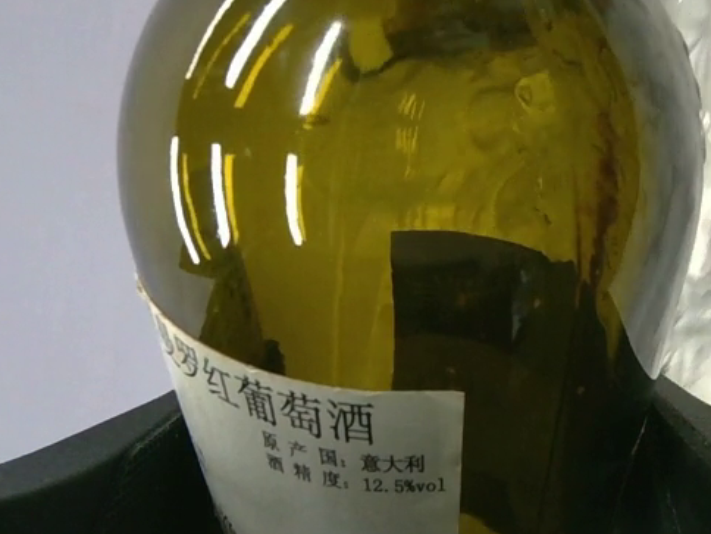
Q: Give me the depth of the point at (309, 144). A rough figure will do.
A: About 6 centimetres.
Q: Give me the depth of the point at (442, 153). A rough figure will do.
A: About 6 centimetres.
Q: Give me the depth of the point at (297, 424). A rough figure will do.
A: About 7 centimetres.
